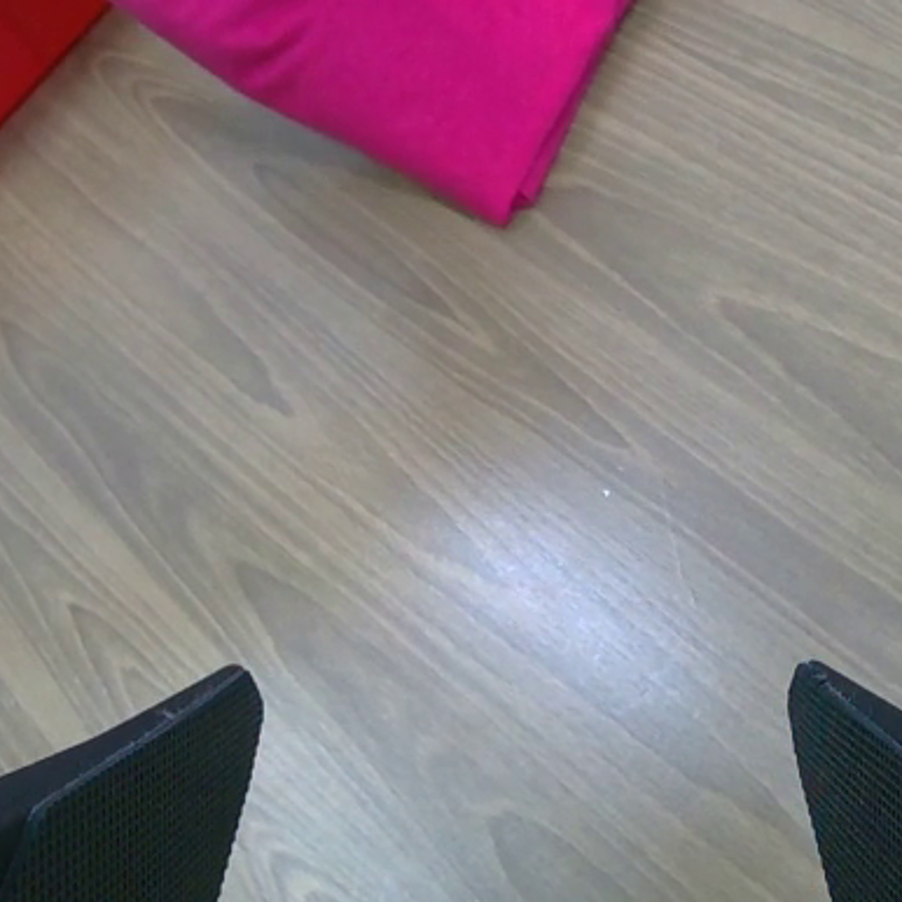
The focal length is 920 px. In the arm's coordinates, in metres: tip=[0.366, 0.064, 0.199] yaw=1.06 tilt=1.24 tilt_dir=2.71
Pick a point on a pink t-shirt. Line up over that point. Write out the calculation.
Pink t-shirt: at (386, 82)
Going straight down, the gripper lands at: (664, 805)
Error right in the picture ≈ -0.098 m
Error up in the picture ≈ 0.304 m
Picture right, in the arm's axes = (cos(yaw), sin(yaw)) = (cos(1.06), sin(1.06)) = (0.489, 0.872)
Picture up, in the arm's axes = (-sin(yaw), cos(yaw)) = (-0.872, 0.489)
Move = error right × picture right + error up × picture up = -0.098 × (0.489, 0.872) + 0.304 × (-0.872, 0.489) = (-0.313, 0.063) m
New position = tip + move = (0.366, 0.064) + (-0.313, 0.063) = (0.053, 0.127) m
Distance to move = √((-0.313)² + 0.063²) = 0.319 m
Already lined up (within 0.02 m)? 0.319 ≥ 0.02, so no
